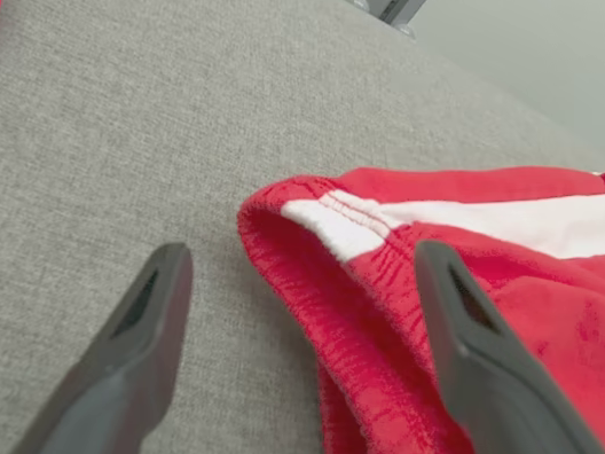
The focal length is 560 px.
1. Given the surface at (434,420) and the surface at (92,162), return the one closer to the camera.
That would be the surface at (434,420).
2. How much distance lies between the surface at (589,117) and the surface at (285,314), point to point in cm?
80.4 centimeters
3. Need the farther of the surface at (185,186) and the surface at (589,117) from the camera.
That's the surface at (589,117).
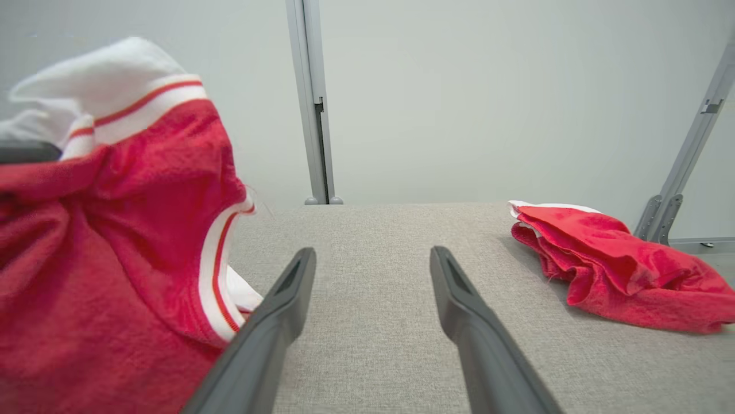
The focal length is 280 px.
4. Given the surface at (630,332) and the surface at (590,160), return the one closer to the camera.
That would be the surface at (630,332).
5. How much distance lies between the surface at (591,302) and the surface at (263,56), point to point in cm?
75.8 centimeters
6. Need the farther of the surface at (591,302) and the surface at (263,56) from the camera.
That's the surface at (263,56).
